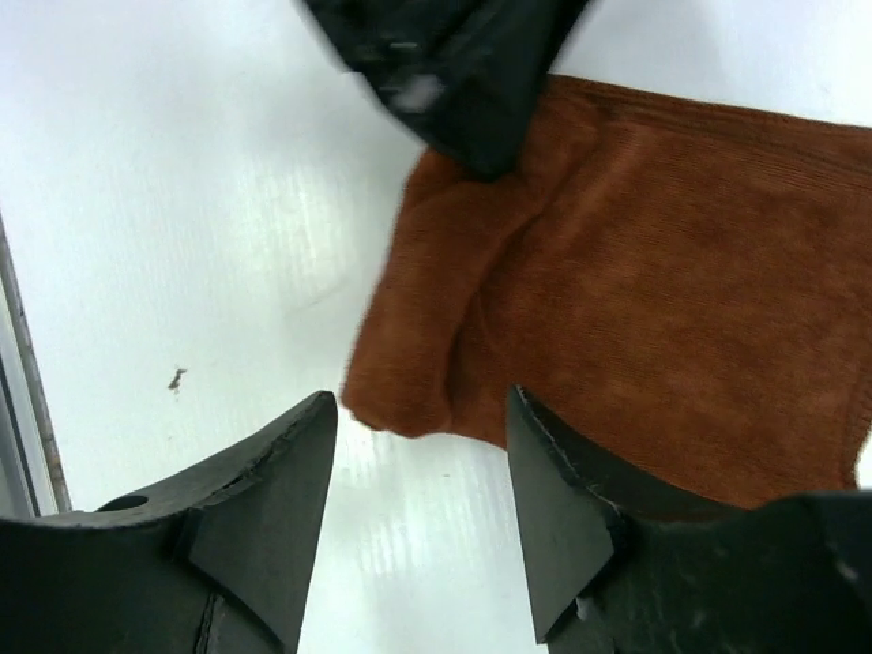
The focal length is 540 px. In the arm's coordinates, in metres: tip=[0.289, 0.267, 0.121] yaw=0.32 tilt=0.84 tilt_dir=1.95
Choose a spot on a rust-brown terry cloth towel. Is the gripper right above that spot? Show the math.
Rust-brown terry cloth towel: pixel (664, 275)
Going straight down, the gripper lands at: (436, 374)
Gap right in the image ~ 0.094 m
Gap up in the image ~ 0.037 m
Image right, in the arm's axes = (cos(yaw), sin(yaw)) = (cos(0.32), sin(0.32)) = (0.949, 0.315)
Image up, in the arm's axes = (-sin(yaw), cos(yaw)) = (-0.315, 0.949)
Move = gap right * image right + gap up * image up = 0.094 * (0.949, 0.315) + 0.037 * (-0.315, 0.949) = (0.078, 0.065) m
New position = tip + move = (0.289, 0.267) + (0.078, 0.065) = (0.367, 0.332) m
Length of the move = sqrt(0.078**2 + 0.065**2) = 0.102 m
Lined up (within 0.02 m)? 0.102 >= 0.02, so no
